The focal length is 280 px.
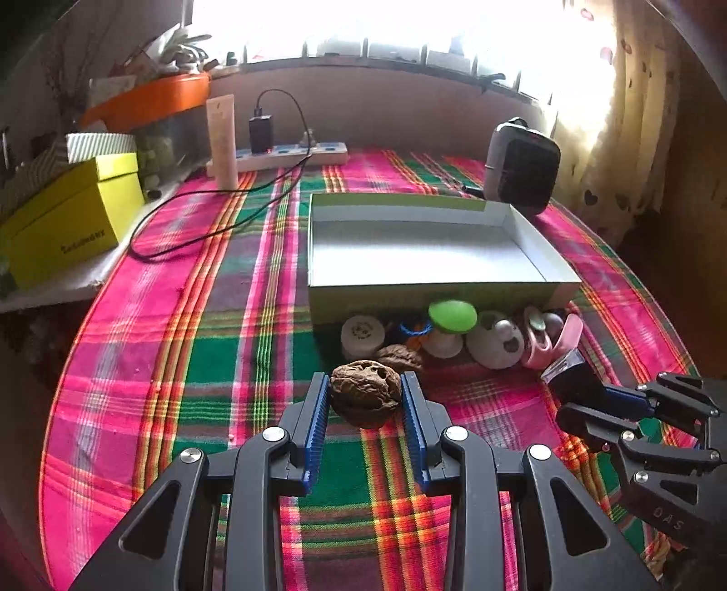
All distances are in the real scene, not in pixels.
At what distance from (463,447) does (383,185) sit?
1.216 feet

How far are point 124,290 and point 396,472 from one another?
28.9 centimetres

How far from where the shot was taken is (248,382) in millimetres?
162

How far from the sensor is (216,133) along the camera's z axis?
0.29 metres

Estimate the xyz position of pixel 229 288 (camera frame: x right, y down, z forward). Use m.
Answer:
(-0.112, -0.017, 0.216)

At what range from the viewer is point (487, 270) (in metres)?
0.26

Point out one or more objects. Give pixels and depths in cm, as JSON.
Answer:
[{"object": "walnut", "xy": [366, 399], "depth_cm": 10.5}, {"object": "green box", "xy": [436, 297], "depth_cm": 18.6}]

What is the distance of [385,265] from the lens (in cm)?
24.5

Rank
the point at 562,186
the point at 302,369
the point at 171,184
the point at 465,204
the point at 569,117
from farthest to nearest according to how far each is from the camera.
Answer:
the point at 562,186 > the point at 569,117 > the point at 171,184 > the point at 465,204 > the point at 302,369

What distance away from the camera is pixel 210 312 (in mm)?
198

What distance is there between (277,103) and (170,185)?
30.0cm

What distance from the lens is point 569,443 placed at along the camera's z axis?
13.6cm

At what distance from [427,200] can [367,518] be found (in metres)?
0.29

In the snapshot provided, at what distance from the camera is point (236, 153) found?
0.42 m

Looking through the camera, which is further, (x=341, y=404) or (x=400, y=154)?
(x=400, y=154)

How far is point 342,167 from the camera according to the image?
432 mm

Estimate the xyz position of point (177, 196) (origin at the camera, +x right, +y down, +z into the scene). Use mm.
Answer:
(-295, -178, 347)

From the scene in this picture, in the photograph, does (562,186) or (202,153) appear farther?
(562,186)
